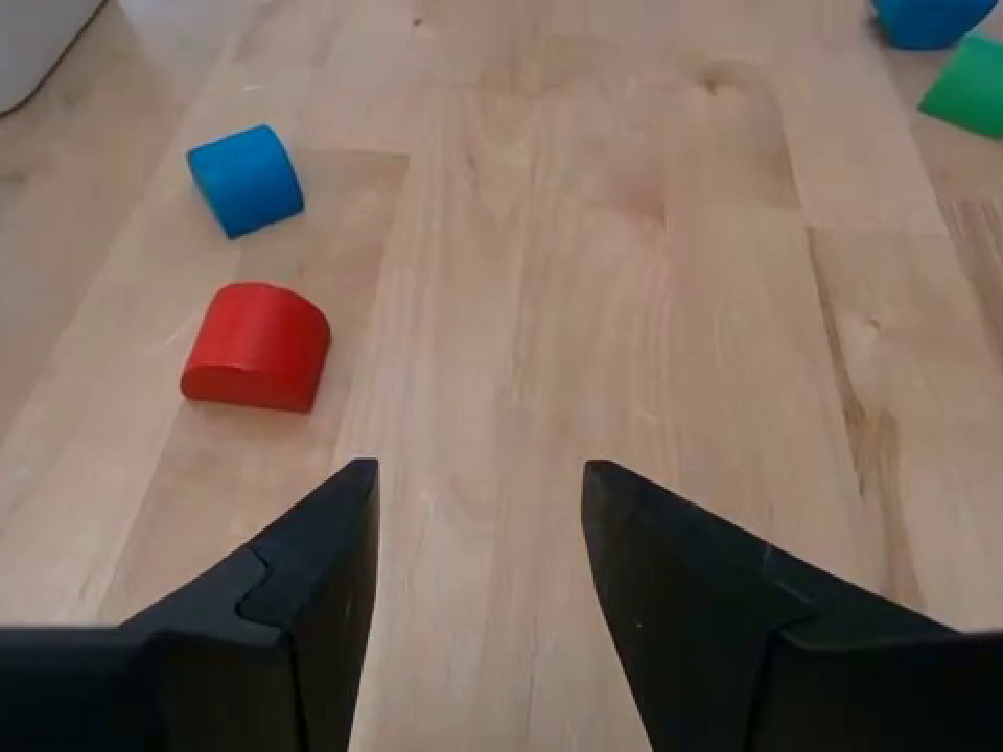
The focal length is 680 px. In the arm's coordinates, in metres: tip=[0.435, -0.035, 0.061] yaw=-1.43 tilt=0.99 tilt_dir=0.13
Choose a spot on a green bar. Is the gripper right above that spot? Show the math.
Green bar: at (978, 97)
Going straight down, the gripper lands at: (456, 625)
Gap right in the picture ≈ 0.200 m
Gap up in the picture ≈ 0.184 m
Picture right, in the arm's axes = (cos(yaw), sin(yaw)) = (cos(-1.43), sin(-1.43)) = (0.140, -0.990)
Picture up, in the arm's axes = (-sin(yaw), cos(yaw)) = (0.990, 0.140)
Move = gap right × picture right + gap up × picture up = 0.200 × (0.140, -0.990) + 0.184 × (0.990, 0.140) = (0.210, -0.172) m
Target = tip + move = (0.435, -0.035) + (0.210, -0.172) = (0.645, -0.207) m
Distance to move = √(0.210² + (-0.172)²) = 0.271 m
Lined up (within 0.02 m)? 0.271 ≥ 0.02, so no
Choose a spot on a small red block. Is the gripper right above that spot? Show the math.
Small red block: at (264, 341)
Going straight down, the gripper lands at: (456, 625)
Gap right in the picture ≈ -0.052 m
Gap up in the picture ≈ 0.071 m
Picture right, in the arm's axes = (cos(yaw), sin(yaw)) = (cos(-1.43), sin(-1.43)) = (0.140, -0.990)
Picture up, in the arm's axes = (-sin(yaw), cos(yaw)) = (0.990, 0.140)
Move = gap right × picture right + gap up × picture up = -0.052 × (0.140, -0.990) + 0.071 × (0.990, 0.140) = (0.063, 0.061) m
Target = tip + move = (0.435, -0.035) + (0.063, 0.061) = (0.498, 0.026) m
Distance to move = √(0.063² + 0.061²) = 0.088 m
Lined up (within 0.02 m)? 0.088 ≥ 0.02, so no
